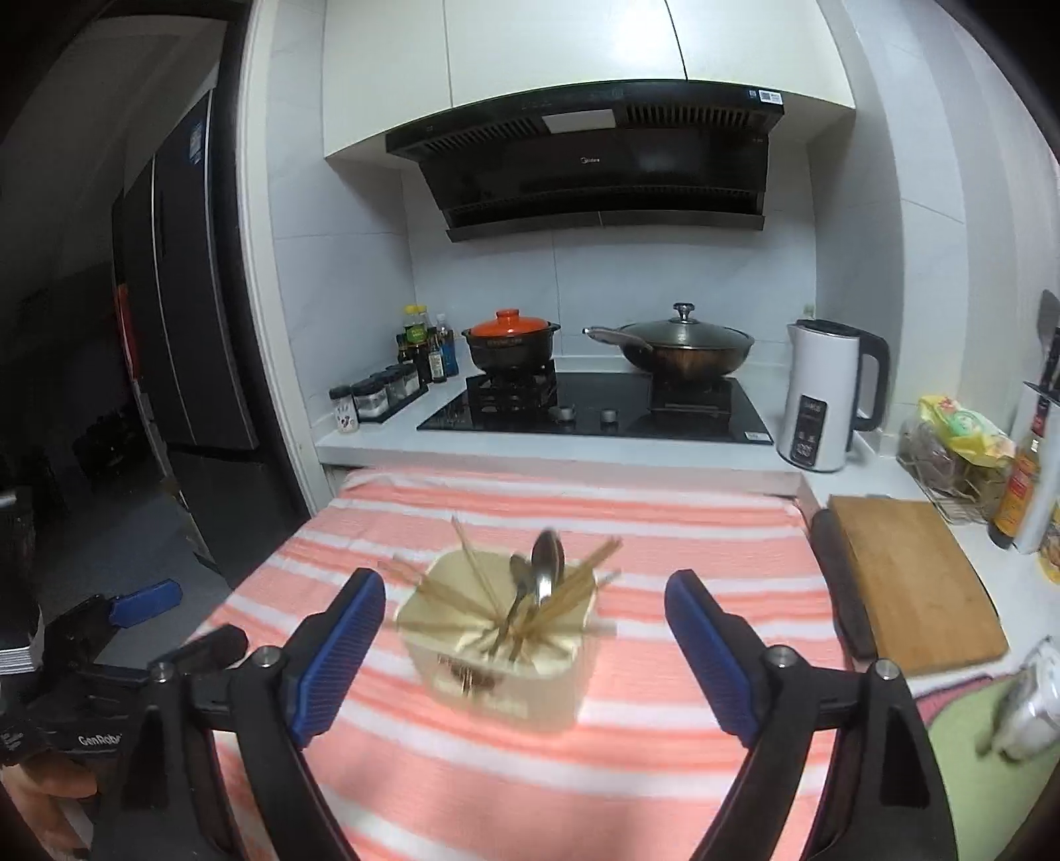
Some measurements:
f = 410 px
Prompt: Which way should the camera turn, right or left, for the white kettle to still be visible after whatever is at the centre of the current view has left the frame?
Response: right

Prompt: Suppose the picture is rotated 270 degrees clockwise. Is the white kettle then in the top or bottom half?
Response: top

